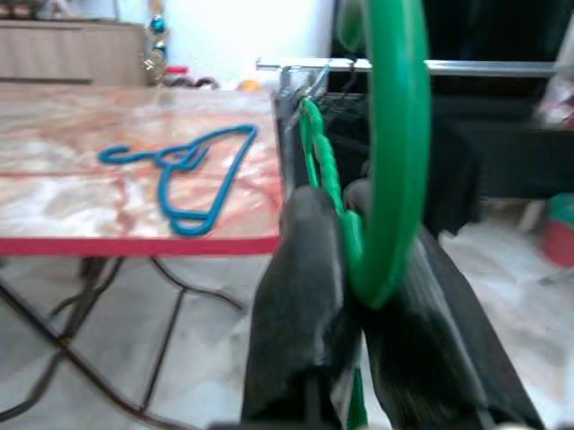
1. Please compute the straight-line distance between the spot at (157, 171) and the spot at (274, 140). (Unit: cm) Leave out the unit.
20.1
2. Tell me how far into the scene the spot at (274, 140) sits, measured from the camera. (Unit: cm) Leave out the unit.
55.9
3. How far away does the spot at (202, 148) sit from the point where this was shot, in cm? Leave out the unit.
50.0
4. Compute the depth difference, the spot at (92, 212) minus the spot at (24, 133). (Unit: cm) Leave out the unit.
-22.8
